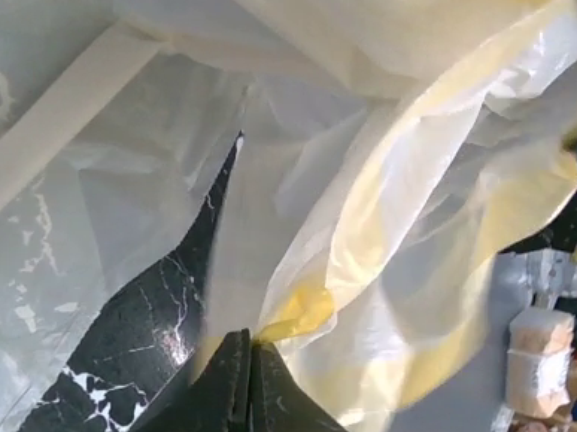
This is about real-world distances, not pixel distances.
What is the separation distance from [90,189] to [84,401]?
0.332 ft

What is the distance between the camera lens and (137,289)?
0.292 metres

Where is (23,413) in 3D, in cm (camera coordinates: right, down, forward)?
(-11.6, 8.6, 24.1)

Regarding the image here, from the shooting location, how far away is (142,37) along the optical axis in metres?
0.285

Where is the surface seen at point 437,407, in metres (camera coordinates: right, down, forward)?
(0.170, 0.218, 0.651)

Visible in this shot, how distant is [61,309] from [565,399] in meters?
0.852

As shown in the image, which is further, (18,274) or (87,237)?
(87,237)

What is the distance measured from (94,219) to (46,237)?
2.6 centimetres

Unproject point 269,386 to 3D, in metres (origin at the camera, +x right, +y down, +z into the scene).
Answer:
(-0.003, 0.030, 0.101)

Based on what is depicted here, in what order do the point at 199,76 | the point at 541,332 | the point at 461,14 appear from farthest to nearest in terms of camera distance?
1. the point at 541,332
2. the point at 199,76
3. the point at 461,14

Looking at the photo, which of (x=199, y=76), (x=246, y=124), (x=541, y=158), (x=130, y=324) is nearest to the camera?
(x=541, y=158)

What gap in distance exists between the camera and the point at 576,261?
0.863 meters

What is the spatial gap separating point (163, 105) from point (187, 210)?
0.057 meters

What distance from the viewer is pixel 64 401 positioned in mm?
258

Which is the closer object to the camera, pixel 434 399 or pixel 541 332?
pixel 434 399

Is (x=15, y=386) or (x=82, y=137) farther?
(x=82, y=137)

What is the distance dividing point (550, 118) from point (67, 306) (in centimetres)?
21.7

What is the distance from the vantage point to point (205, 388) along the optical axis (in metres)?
0.099

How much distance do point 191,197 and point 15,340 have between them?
120mm

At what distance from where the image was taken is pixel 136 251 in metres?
0.289

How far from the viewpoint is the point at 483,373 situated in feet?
2.552

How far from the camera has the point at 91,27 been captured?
26.3 cm

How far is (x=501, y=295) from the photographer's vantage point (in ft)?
2.669
